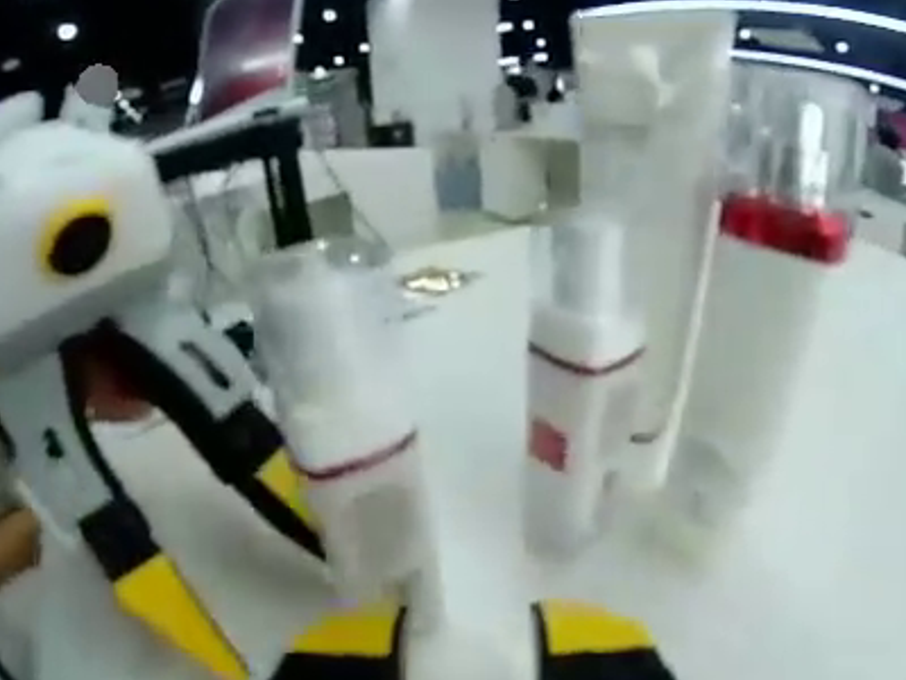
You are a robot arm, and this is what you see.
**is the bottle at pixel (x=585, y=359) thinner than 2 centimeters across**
no

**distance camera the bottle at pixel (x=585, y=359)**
about 12.1 centimeters

